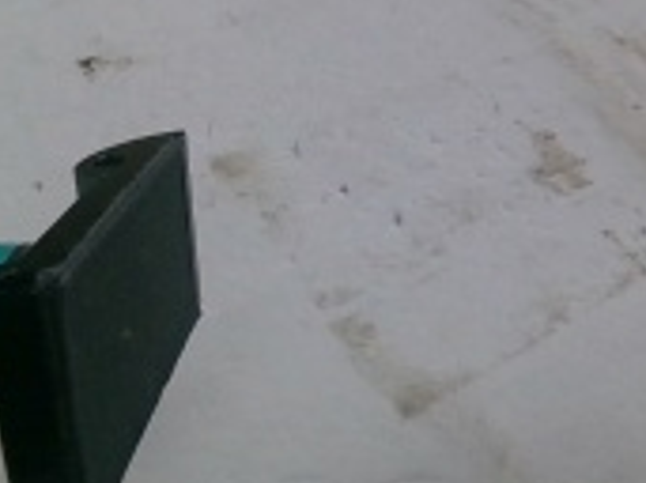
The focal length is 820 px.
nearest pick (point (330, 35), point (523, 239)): point (523, 239)
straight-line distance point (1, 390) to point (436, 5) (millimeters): 192
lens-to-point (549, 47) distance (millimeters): 226
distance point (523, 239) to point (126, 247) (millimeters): 109
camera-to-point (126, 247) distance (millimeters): 84
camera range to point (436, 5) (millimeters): 237
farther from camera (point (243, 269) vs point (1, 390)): point (243, 269)
